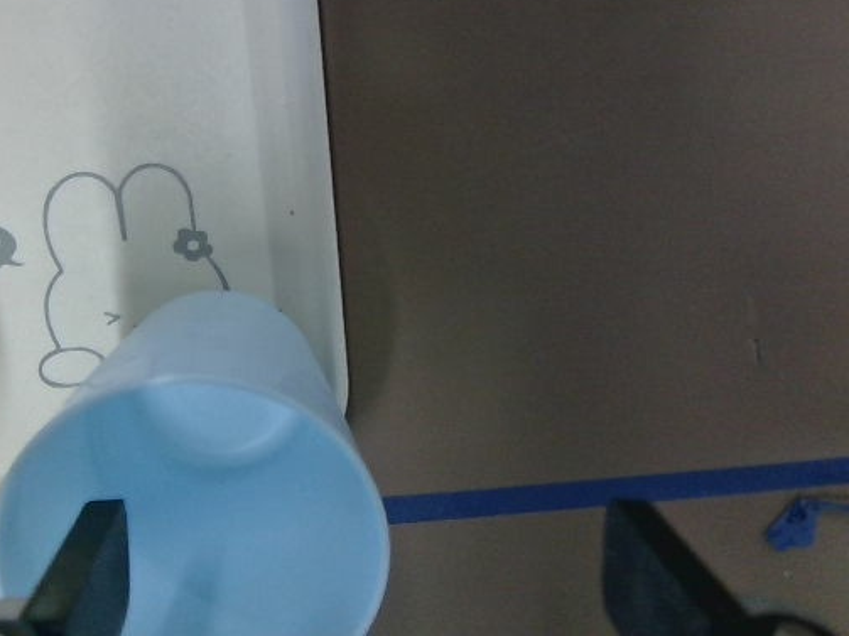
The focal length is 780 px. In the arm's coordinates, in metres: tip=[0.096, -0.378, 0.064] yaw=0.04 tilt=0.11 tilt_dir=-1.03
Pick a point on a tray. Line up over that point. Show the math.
Tray: at (48, 122)
Where the gripper would land: (373, 514)
Offset right in the picture ≈ -0.078 m
Offset up in the picture ≈ 0.077 m
Picture right, in the arm's axes = (cos(yaw), sin(yaw)) = (cos(0.04), sin(0.04)) = (0.999, 0.040)
Picture up, in the arm's axes = (-sin(yaw), cos(yaw)) = (-0.040, 0.999)
Move = offset right · picture right + offset up · picture up = -0.078 · (0.999, 0.040) + 0.077 · (-0.040, 0.999) = (-0.081, 0.074) m
Target = tip + move = (0.096, -0.378) + (-0.081, 0.074) = (0.015, -0.304) m
Length of the move = √((-0.081)² + 0.074²) = 0.110 m
Lined up before the move (within 0.02 m)? 0.110 ≥ 0.02, so no
